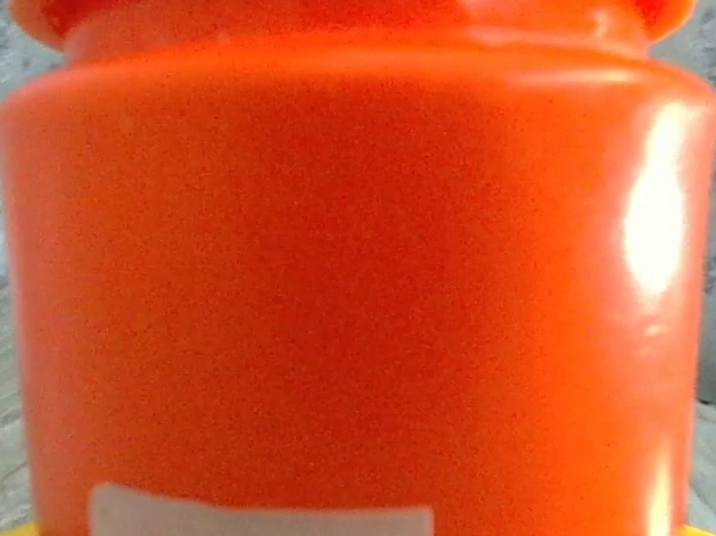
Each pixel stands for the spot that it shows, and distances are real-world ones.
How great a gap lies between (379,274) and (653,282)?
0.021 m

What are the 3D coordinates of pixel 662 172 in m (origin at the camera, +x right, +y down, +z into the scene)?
(0.022, -0.007, 0.046)

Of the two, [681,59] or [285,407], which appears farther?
[681,59]

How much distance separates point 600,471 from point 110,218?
40mm

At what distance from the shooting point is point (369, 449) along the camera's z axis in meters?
0.043

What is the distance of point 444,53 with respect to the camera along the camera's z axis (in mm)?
41

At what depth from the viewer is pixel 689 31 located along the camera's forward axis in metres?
0.527

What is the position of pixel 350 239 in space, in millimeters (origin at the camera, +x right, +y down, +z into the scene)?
(0, -2, 41)

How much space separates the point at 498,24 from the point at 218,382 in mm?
33

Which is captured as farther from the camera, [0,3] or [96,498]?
[0,3]

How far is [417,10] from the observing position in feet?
0.145

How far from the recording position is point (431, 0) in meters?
0.044

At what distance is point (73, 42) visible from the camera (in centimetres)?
5.3

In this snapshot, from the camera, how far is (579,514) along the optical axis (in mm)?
46

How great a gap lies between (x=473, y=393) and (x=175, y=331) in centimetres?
2.1

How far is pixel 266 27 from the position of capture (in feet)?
0.145

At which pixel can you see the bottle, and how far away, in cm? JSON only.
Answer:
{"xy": [355, 268], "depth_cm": 4.2}

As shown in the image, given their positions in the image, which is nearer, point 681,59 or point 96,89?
point 96,89
